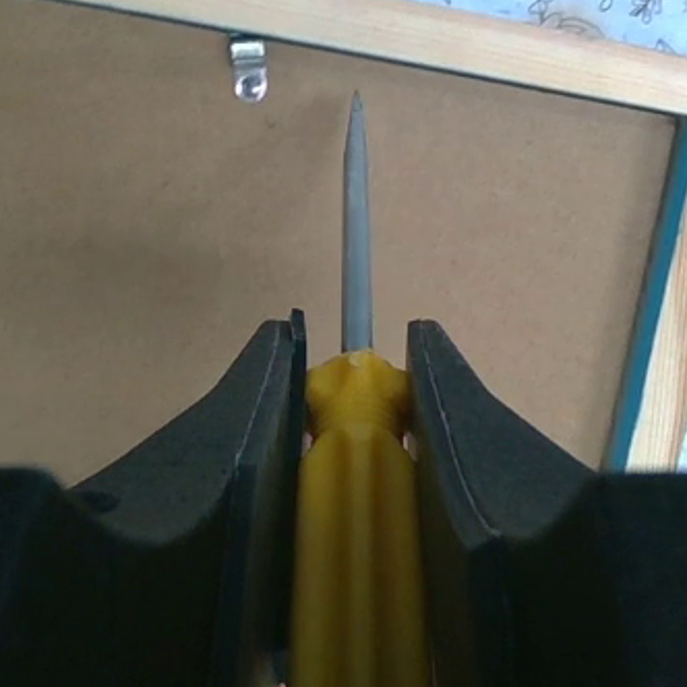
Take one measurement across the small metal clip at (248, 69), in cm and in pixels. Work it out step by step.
Real size ≈ 1.6 cm
Edges: (246, 35), (250, 101)
Apparent size = sqrt((250 - 246)^2 + (101 - 35)^2) = 66 px
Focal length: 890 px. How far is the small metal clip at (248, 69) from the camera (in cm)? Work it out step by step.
Depth = focal length * real size / apparent size = 890 * 1.6 / 66 = 21.6 cm
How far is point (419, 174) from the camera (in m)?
0.232
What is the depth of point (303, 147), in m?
0.226
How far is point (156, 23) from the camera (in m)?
0.218
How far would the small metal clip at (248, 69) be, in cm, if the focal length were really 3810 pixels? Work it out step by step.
Depth = focal length * real size / apparent size = 3810 * 1.6 / 66 = 92.4 cm
